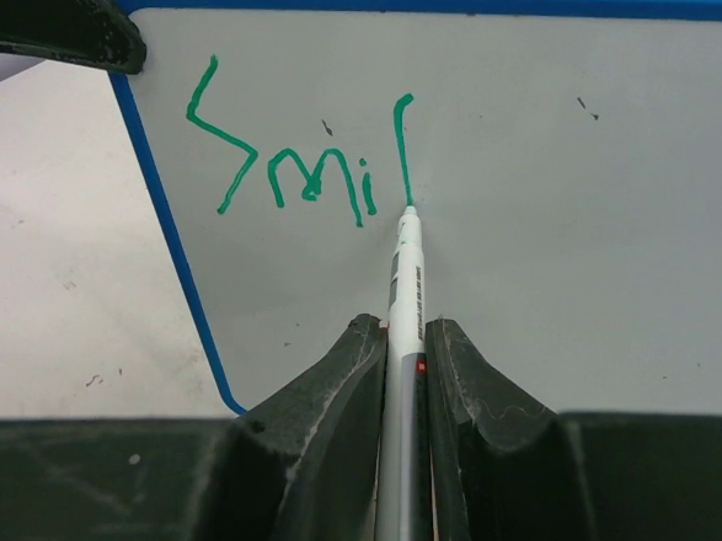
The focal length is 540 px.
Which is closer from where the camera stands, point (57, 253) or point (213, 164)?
point (213, 164)

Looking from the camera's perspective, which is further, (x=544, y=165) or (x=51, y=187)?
(x=51, y=187)

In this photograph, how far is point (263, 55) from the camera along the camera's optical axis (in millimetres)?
169

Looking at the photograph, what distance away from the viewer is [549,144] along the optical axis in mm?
170

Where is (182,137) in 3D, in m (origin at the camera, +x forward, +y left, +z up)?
(0.194, 0.062, 0.047)

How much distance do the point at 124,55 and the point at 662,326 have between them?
0.22 metres

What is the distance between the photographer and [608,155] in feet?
0.55

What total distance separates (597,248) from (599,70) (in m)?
0.07

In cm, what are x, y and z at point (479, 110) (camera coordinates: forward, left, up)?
(16.8, -3.8, 5.2)

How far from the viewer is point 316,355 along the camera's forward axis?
0.842 feet

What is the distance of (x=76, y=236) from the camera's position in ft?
1.37

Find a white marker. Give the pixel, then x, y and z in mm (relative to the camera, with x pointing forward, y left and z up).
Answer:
[401,300], at (147, -12, -8)

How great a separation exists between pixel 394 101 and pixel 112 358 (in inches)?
10.48

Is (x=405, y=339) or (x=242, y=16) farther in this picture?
(x=242, y=16)

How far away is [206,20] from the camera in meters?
0.17

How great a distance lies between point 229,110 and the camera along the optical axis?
18.4 centimetres

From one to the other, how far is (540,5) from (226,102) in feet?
0.34

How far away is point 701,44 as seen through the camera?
14.2 cm
